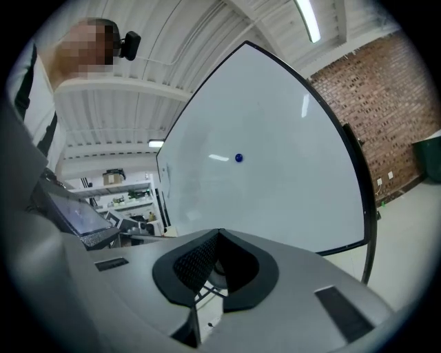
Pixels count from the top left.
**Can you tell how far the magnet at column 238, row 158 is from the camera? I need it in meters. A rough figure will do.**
0.41 m.

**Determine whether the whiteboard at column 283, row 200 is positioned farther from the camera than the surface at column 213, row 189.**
No.

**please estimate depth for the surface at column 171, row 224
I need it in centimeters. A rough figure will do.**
93 cm.

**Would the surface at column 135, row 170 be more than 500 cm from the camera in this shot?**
No.

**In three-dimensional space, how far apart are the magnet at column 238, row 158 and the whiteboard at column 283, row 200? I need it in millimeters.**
228 mm.

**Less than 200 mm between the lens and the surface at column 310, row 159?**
No.

